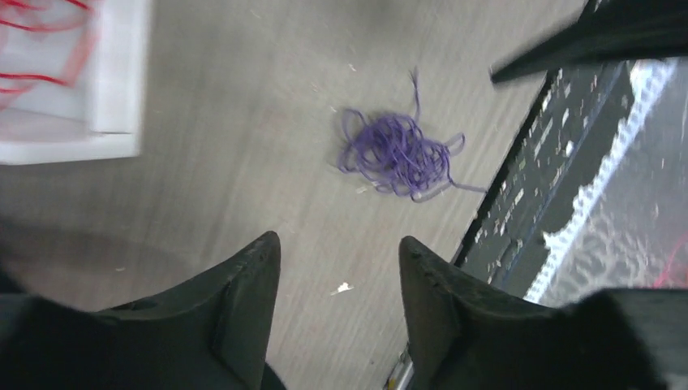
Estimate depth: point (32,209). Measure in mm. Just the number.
244
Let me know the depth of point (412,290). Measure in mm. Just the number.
118
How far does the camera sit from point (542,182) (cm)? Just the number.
35.7
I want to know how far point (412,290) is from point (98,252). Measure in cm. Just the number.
25.8
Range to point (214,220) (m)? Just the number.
0.282
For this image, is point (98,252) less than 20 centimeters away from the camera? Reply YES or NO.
NO.
